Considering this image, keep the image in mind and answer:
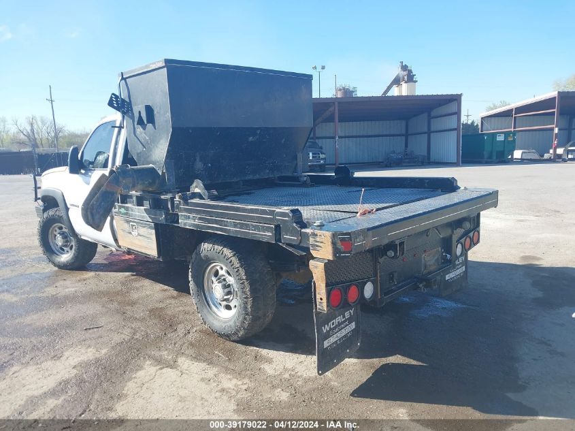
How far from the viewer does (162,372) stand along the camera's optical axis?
361 centimetres

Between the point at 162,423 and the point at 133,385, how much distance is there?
2.08 feet

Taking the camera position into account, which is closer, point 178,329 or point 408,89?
point 178,329

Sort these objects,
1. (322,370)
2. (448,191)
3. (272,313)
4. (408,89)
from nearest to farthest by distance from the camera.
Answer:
(322,370), (272,313), (448,191), (408,89)

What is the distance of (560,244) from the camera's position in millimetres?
7332

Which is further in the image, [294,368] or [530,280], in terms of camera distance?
[530,280]

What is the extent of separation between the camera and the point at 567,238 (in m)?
7.66

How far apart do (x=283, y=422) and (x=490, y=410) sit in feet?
4.73

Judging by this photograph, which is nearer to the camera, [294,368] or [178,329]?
[294,368]

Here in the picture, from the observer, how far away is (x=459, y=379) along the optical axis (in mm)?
3385

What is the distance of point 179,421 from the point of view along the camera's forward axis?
2.96 m

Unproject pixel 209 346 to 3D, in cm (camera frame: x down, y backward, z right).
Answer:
(123, -407, -74)

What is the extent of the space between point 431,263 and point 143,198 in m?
3.10

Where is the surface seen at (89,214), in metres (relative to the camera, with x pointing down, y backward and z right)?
(-0.01, -4.52, -2.08)

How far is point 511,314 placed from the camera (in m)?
4.61

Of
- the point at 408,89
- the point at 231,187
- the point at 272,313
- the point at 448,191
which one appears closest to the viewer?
the point at 272,313

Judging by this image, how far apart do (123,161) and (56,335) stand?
2.20 metres

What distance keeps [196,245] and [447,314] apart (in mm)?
2859

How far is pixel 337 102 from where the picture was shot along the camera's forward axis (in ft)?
93.6

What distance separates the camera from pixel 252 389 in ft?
10.9

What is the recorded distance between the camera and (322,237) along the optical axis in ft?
9.29

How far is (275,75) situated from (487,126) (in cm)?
4023

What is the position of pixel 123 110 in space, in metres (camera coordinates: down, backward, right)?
(-1.26, -5.19, -1.98)
